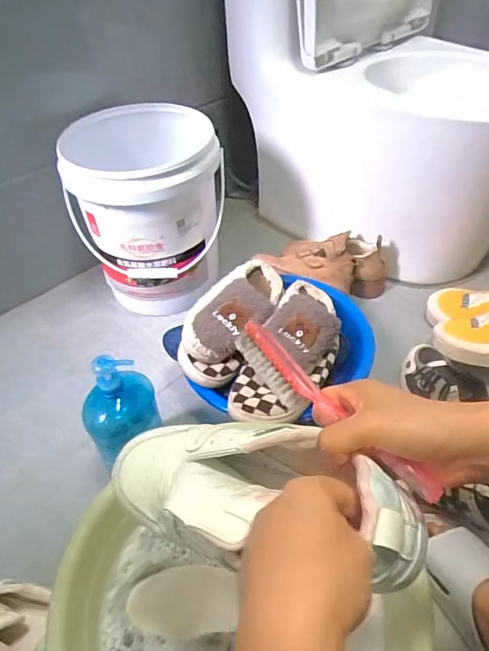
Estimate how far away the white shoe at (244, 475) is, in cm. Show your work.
Edges: (111, 472), (427, 528)
Physical size across the view ≈ 22.8 cm
Size in the image = √((427 − 111)² + (528 − 472)²) = 321 px
Focal length ≈ 480 px
Distance from the camera = focal length × physical size ÷ size in the image = 480 × 22.8 ÷ 321 = 34.1 cm
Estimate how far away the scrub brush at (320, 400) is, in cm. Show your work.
Edges: (244, 327), (438, 500)
Physical size across the view ≈ 19.3 cm
Size in the image = √((438 − 244)² + (500 − 327)²) = 260 px
Distance from the camera = focal length × physical size ÷ size in the image = 480 × 19.3 ÷ 260 = 35.6 cm
